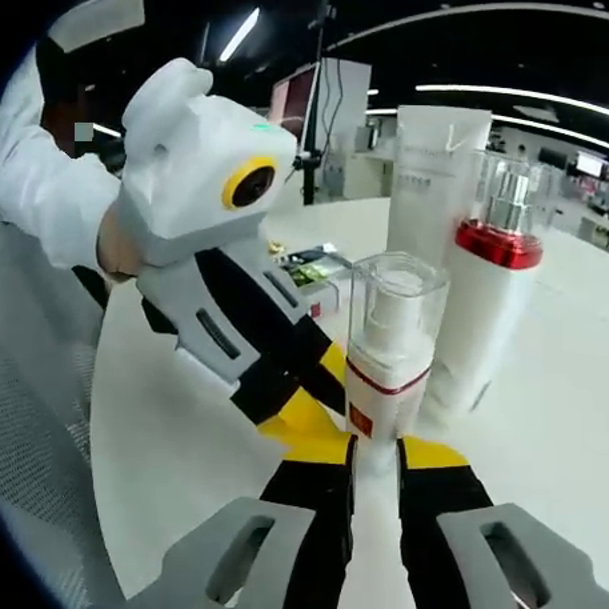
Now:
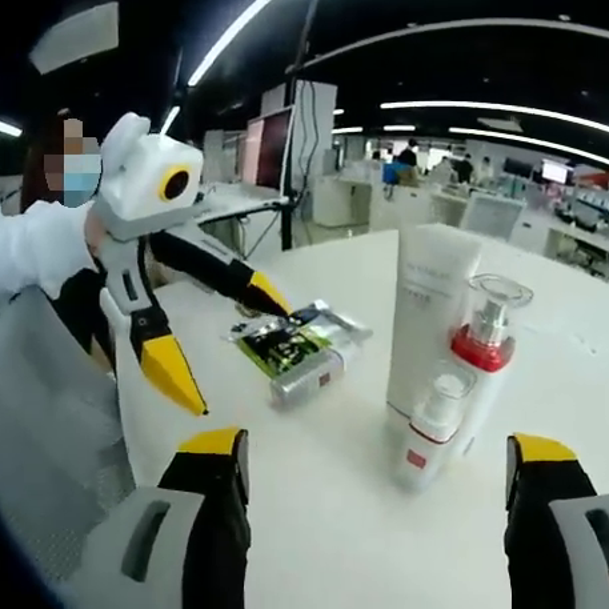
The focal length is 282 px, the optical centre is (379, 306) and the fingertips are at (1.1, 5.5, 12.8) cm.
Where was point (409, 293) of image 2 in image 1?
[407, 179]
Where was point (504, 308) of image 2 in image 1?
[522, 181]
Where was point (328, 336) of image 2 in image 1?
[329, 274]
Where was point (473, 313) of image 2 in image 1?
[483, 192]
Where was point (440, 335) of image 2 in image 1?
[443, 227]
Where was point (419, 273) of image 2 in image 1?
[418, 156]
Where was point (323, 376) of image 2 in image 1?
[315, 305]
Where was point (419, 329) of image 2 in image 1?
[417, 223]
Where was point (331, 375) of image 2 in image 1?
[322, 305]
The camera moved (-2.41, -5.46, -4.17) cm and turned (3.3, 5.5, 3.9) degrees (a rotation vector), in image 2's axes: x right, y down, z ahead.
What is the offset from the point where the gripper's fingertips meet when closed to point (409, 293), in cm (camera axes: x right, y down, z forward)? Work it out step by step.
Match in image 1: (407, 179)
Lens distortion: too large to triangulate
Depth by eye: about 19.4 cm
Right of the camera = (x - centre x) * depth / focal length = (409 - 379) * 19.4 / 282 = 2.1 cm
Down from the camera = (y - centre y) * depth / focal length = (293 - 306) * 19.4 / 282 = -0.9 cm
Offset = (right, down, depth) - fingertips = (2.1, -0.9, 19.4) - (1.1, 5.5, 12.8) = (1.0, -6.4, 6.6) cm
If I closed now, would that point be between the fingertips? no
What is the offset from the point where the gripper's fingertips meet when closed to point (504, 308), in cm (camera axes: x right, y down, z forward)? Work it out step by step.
Match in image 1: (522, 181)
Lens distortion: too large to triangulate
Depth by eye: about 15.4 cm
Right of the camera: about 7.3 cm
Down from the camera: about 0.1 cm
Offset = (right, down, depth) - fingertips = (7.3, 0.1, 15.4) - (1.1, 5.5, 12.8) = (6.2, -5.4, 2.6) cm
If I closed now, would that point be between the fingertips? no
